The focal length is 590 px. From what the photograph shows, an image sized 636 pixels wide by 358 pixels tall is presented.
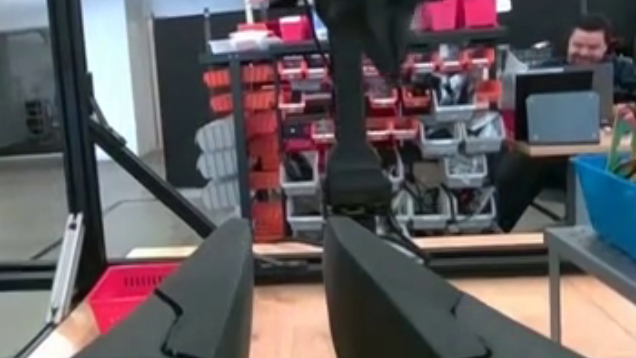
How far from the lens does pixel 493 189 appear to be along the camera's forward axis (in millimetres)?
2456

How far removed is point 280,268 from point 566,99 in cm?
177.9

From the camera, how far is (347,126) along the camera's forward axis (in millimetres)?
746

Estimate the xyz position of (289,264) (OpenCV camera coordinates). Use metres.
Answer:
(-0.040, 0.113, 0.802)

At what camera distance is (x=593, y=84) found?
2263 mm

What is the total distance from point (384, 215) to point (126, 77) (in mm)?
4266

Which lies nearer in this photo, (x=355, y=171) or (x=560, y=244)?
(x=560, y=244)

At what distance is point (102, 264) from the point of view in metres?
0.779

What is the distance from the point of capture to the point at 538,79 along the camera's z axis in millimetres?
2277

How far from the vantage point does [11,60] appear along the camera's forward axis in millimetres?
4470

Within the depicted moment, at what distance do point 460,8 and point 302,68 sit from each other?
725mm

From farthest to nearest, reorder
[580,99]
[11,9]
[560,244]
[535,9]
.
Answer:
[11,9]
[535,9]
[580,99]
[560,244]

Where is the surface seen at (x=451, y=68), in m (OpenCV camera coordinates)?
(0.512, -0.437, 2.389)

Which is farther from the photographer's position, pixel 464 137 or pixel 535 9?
pixel 535 9

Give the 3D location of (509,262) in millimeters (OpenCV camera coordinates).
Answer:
(237, 104, 795)

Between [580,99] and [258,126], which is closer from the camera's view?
[580,99]

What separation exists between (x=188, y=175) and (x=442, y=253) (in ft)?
12.083

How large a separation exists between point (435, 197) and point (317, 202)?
19.14 inches

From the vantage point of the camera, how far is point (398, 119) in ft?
8.172

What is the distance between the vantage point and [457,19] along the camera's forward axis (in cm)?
234.5

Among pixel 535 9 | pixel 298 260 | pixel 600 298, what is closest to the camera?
pixel 600 298

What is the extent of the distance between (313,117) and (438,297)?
263.1 cm

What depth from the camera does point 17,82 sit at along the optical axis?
4.493 metres
